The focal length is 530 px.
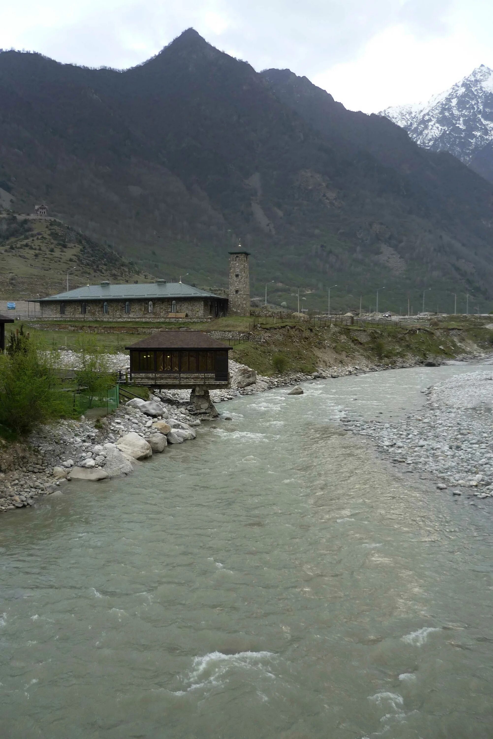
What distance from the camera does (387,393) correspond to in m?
52.0

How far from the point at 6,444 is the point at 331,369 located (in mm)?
54006

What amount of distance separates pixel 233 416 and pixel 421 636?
2723 cm

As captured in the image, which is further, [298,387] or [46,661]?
[298,387]

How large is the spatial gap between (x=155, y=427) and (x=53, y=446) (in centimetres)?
729

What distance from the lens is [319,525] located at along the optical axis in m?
18.0

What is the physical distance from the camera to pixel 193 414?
37.5 m

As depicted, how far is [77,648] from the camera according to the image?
11609 millimetres

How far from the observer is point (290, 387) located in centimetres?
5850

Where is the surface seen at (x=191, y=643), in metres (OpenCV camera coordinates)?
(-1.21, 6.06, 11.79)

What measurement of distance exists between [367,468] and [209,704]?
1608 centimetres

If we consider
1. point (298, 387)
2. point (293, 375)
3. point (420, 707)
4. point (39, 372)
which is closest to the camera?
point (420, 707)

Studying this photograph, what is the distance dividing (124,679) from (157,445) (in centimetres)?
1790

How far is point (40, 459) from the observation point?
2333cm

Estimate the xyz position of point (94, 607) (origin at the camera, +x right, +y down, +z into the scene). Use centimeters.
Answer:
(-374, 585, 1313)

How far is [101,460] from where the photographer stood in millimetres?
24391

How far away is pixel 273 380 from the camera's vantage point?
58.8 m

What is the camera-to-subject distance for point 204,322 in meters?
78.5

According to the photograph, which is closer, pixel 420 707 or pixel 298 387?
pixel 420 707

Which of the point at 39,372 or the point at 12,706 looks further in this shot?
the point at 39,372

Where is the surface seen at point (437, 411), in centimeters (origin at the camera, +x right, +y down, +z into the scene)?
(1407, 312, 3916)

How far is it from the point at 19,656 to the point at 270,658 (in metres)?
5.36

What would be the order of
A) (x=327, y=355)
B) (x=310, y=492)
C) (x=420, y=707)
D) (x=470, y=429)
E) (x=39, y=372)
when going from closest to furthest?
(x=420, y=707), (x=310, y=492), (x=39, y=372), (x=470, y=429), (x=327, y=355)
